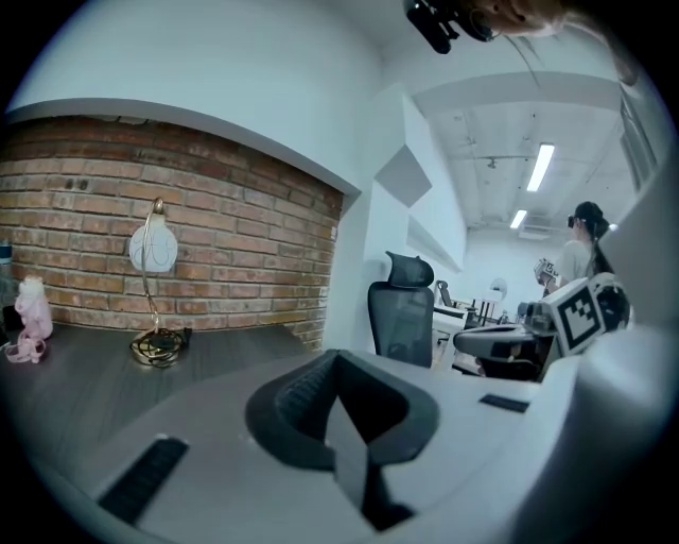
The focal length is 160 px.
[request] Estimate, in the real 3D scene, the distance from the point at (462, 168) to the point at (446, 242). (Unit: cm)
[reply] Around 160.3cm.
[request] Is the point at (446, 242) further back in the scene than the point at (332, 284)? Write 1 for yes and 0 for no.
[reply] 1
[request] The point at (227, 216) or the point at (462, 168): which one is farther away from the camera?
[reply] The point at (462, 168).
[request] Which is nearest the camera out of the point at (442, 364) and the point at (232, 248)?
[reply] I'd say the point at (232, 248).
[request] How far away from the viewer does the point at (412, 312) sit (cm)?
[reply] 73.8cm, roughly.
